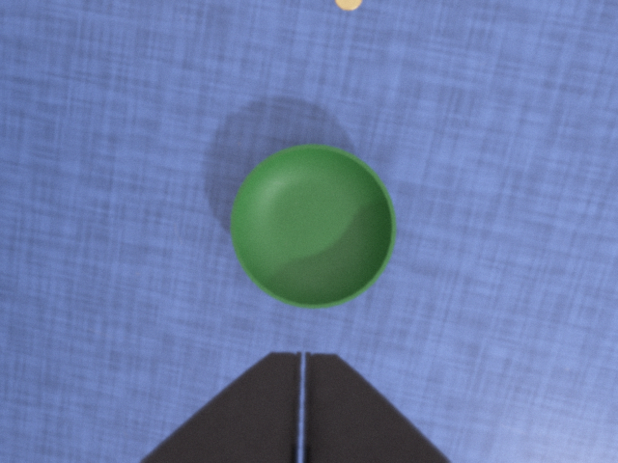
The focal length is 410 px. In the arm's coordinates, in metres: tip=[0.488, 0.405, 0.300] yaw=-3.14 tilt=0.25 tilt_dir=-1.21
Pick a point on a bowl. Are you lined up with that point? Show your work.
Bowl: pixel (313, 226)
Spot straight below the gripper: (333, 226)
Offset right in the picture ≈ -0.016 m
Offset up in the picture ≈ 0.000 m
Picture right, in the arm's axes = (cos(yaw), sin(yaw)) = (cos(-3.14), sin(-3.14)) = (-1.000, -0.002)
Picture up, in the arm's axes = (-sin(yaw), cos(yaw)) = (0.002, -1.000)
Move = offset right · picture right + offset up · picture up = -0.016 · (-1.000, -0.002) + 0.000 · (0.002, -1.000) = (0.016, 0.000) m
Goal = tip + move = (0.488, 0.405) + (0.016, 0.000) = (0.504, 0.405) m
Distance to move = √(0.016² + 0.000²) = 0.016 m
Lined up (within 0.02 m)? 0.016 < 0.02, so yes
